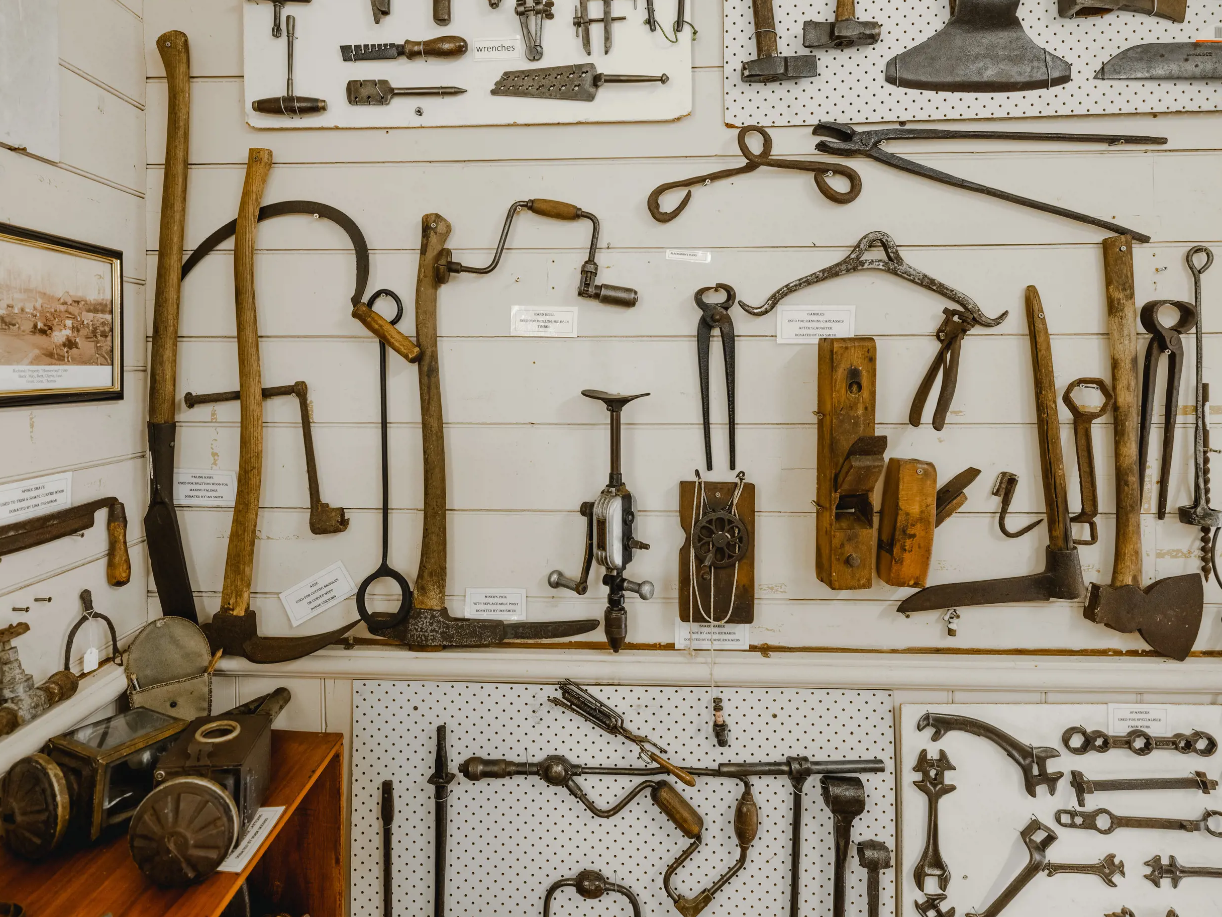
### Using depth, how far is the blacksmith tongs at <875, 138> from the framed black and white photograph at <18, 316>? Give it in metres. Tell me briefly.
They're about 1.20 m apart.

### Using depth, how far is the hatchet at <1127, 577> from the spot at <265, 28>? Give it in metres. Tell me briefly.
They're about 1.51 m apart.

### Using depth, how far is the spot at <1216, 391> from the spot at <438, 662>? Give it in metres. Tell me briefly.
They're about 1.22 m apart.

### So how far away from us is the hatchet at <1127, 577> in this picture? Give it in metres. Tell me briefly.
The hatchet at <1127, 577> sits about 1.25 m away.

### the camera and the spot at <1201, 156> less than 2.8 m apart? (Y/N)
Y

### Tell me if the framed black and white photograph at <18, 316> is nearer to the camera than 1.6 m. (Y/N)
Y

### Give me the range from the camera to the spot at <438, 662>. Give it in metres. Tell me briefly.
The spot at <438, 662> sits about 1.31 m away.

